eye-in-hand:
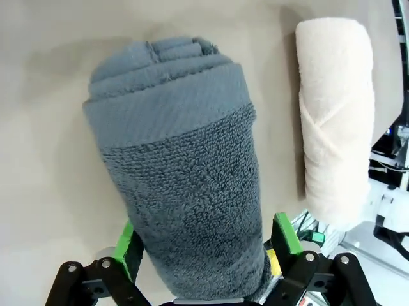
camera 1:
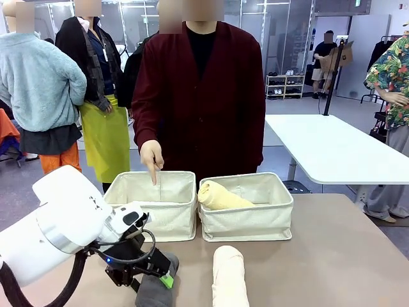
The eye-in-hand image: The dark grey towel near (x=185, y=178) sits 3.7 inches from the camera.
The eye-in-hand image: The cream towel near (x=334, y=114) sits 7.1 inches from the camera.
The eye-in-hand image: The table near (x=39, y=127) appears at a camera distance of 4.5 inches.
